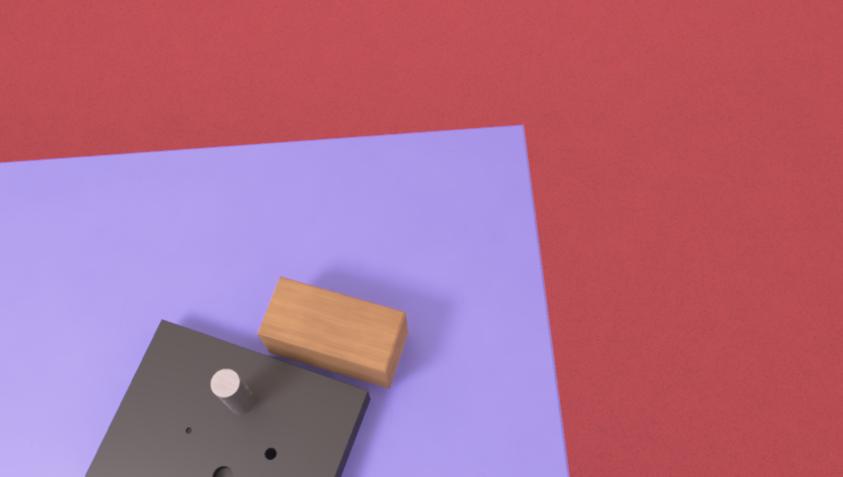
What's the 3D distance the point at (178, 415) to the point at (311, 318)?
5 inches

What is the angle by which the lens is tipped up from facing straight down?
23°

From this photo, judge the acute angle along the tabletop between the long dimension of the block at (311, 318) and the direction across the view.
17°

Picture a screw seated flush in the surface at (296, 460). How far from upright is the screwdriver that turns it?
0°

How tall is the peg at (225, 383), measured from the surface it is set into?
2 inches

